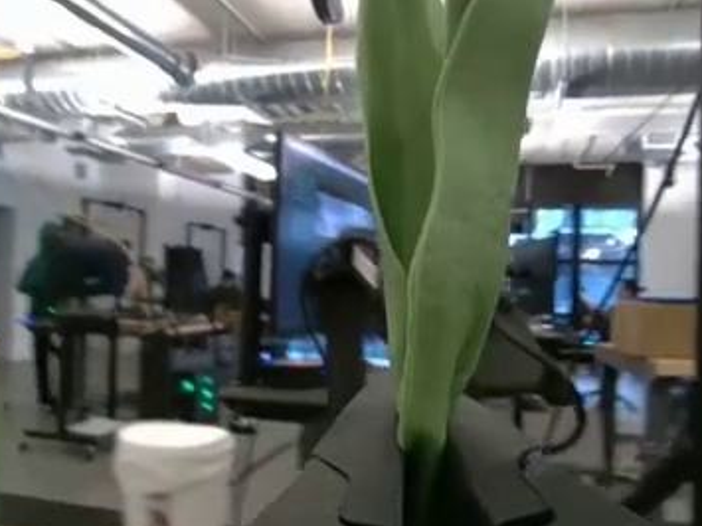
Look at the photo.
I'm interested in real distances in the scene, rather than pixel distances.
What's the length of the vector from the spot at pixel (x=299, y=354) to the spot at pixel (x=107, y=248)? 381 centimeters
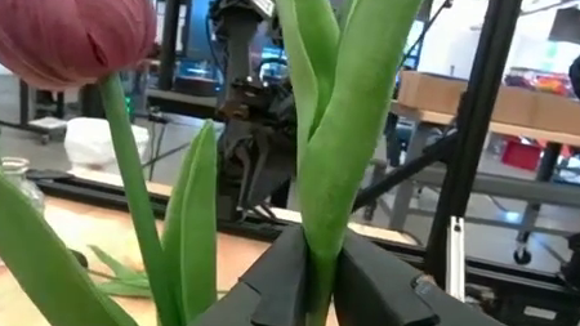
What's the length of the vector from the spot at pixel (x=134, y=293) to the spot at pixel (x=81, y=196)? 33 centimeters
